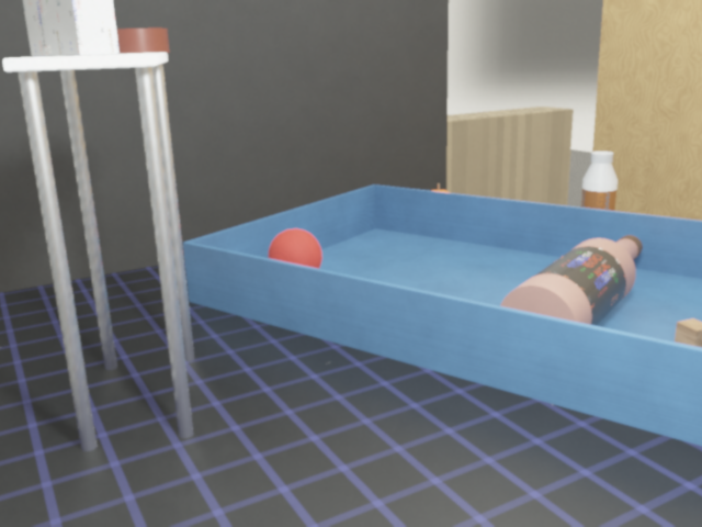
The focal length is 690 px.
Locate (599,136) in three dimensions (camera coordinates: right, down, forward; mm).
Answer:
(491, -250, 1369)

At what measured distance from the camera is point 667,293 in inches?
32.05

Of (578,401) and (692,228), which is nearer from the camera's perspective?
(578,401)

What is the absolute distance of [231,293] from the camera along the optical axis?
2.605 ft

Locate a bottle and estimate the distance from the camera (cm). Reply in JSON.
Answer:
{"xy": [581, 282], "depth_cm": 65.7}

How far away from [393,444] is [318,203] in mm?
535

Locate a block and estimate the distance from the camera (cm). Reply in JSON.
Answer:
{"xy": [694, 334], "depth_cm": 63.9}

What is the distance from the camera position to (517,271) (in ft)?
2.978

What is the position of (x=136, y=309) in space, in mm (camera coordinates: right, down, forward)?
(-257, 54, 827)

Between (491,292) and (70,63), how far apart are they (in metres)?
0.551

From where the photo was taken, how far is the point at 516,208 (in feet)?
3.225

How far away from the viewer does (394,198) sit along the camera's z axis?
3.621 feet

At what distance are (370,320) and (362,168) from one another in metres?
0.692

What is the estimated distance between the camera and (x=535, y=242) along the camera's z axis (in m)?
0.979

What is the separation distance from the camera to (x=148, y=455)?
1.728 feet

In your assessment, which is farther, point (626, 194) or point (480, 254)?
point (626, 194)

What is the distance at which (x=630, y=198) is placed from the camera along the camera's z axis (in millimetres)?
1331

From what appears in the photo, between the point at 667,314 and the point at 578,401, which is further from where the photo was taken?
the point at 667,314

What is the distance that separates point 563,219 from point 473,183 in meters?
1.987
